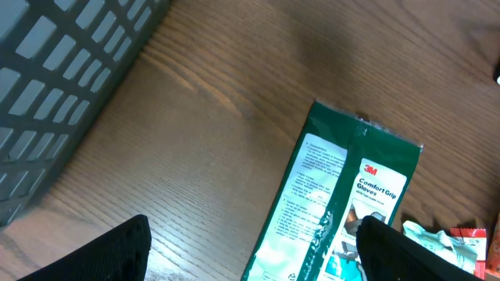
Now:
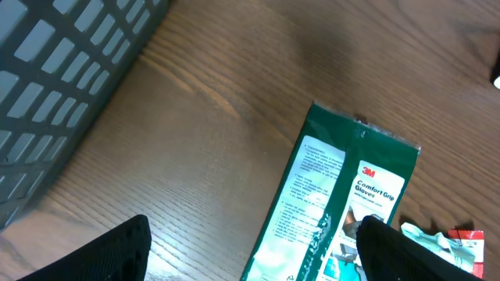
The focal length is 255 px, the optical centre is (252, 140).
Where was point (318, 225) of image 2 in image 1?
[319, 223]
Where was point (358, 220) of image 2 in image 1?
[359, 218]
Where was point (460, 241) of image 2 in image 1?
[462, 239]
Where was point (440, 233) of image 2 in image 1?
[442, 231]
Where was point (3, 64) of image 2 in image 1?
[4, 61]
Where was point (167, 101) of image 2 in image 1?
[169, 98]
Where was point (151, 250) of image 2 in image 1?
[153, 247]
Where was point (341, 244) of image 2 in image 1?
[343, 242]
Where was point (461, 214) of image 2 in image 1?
[463, 212]
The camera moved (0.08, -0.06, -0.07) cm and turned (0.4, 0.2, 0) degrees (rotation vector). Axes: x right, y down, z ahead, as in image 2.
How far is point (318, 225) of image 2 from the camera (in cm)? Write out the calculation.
Match in image 1: (319, 223)
Lens distortion: small
With the camera's turn undone = (319, 223) rotated by (-0.4, -0.2, 0) degrees = (318, 225)
Shift in x = 318 - 318 = 0 px, too small to triangulate
Depth ≈ 27.7 cm
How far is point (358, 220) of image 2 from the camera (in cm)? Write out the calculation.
Match in image 1: (359, 218)
Lens distortion: small
With the camera's turn undone = (359, 218) rotated by (-0.4, -0.2, 0) degrees = (358, 220)
Shift in x = 358 - 358 = 0 px, too small to triangulate
Depth ≈ 28.0 cm
